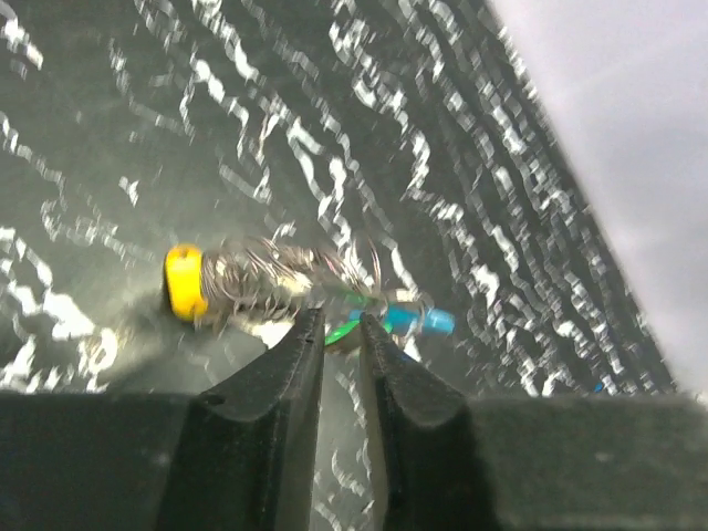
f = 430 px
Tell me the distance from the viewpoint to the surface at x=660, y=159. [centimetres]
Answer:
52.8 cm
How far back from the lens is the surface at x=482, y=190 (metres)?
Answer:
0.463 m
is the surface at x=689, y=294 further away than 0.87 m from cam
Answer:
No
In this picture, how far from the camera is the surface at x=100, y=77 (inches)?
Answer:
10.6 in
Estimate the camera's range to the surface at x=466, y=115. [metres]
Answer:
0.472 m
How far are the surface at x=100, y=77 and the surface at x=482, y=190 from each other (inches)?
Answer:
14.2 in
